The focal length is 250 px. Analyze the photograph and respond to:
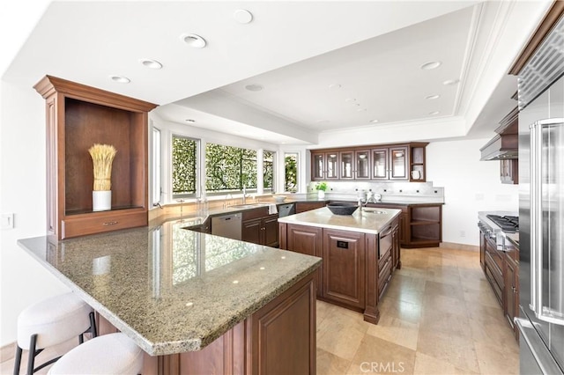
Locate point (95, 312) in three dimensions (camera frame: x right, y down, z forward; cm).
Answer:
(-126, 85, 167)

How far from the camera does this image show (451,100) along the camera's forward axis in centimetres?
366

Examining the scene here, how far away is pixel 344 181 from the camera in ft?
21.0

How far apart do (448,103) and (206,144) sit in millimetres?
4002

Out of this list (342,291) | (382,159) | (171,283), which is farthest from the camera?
(382,159)

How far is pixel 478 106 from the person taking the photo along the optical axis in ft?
9.87

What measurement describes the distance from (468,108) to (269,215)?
3725 millimetres

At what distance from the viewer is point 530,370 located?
125cm

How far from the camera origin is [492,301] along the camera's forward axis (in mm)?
2861

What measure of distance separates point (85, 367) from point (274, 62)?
190 centimetres

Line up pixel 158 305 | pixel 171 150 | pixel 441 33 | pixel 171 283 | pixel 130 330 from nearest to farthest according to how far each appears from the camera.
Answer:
1. pixel 130 330
2. pixel 158 305
3. pixel 171 283
4. pixel 441 33
5. pixel 171 150

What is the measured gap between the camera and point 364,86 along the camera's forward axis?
10.2 ft

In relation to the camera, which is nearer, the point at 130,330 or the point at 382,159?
the point at 130,330

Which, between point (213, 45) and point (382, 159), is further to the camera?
point (382, 159)

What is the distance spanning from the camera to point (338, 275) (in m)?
2.73

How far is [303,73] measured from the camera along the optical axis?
2744 millimetres

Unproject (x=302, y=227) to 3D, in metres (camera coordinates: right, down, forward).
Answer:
(0.24, 0.47, 2.92)

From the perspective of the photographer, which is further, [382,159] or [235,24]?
[382,159]

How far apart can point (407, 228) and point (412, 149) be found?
1.78 meters

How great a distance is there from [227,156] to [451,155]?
4.67m

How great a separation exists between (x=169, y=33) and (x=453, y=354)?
3.05 meters

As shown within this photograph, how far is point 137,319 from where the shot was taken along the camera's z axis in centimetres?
84

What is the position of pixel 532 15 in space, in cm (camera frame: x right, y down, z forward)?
(132, -91, 130)
